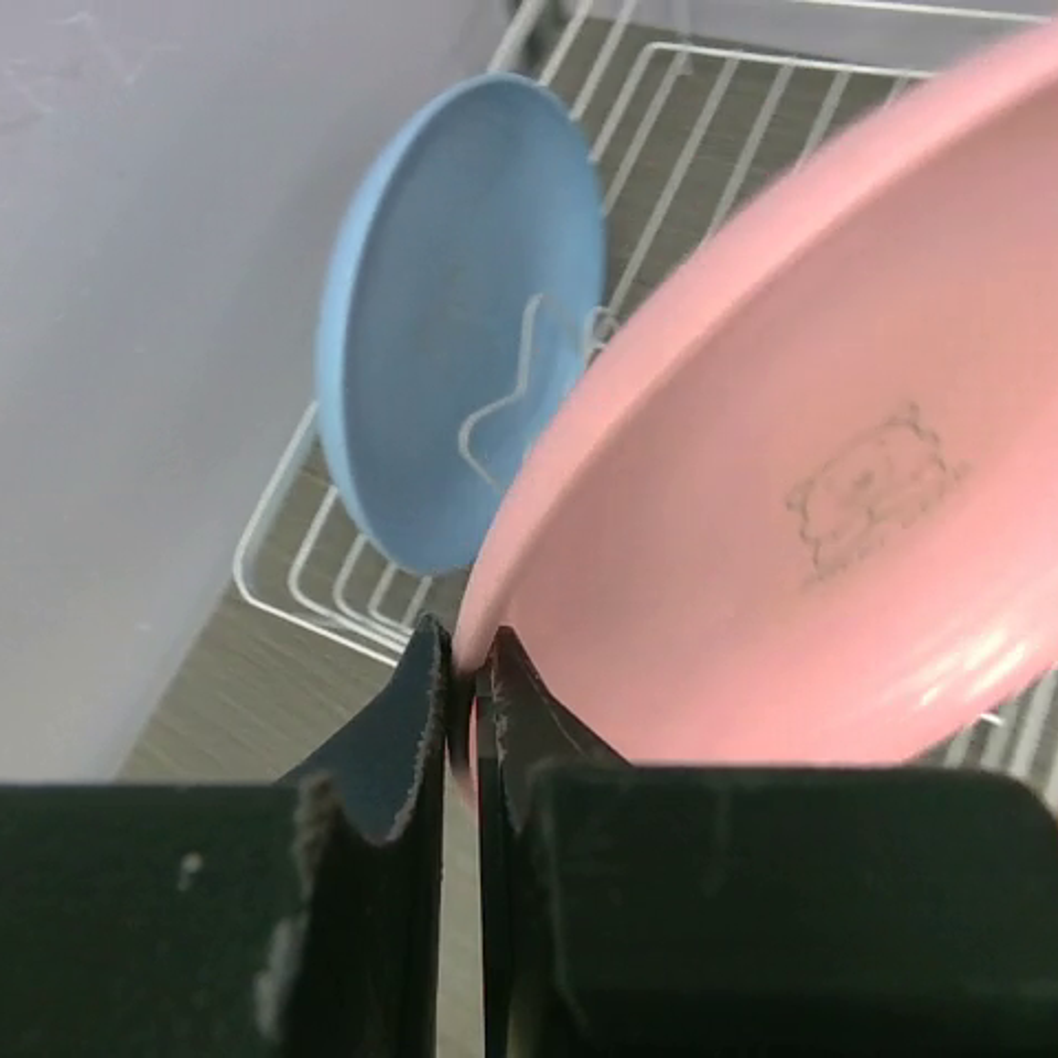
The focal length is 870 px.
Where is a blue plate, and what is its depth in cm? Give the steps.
Position in the image: (444, 309)
Edge pixels: (390, 558), (521, 77)
Span in pixels = √((521 - 390)² + (558 - 77)²) = 499 px
Real span ≈ 18.5 cm
Depth = focal length · real span / span in pixels = 870 · 18.5 / 499 = 32.3 cm
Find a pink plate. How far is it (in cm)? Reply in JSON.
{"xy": [840, 463], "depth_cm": 17.2}
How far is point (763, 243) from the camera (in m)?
0.10
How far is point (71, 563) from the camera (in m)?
0.42
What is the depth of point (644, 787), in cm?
3.4
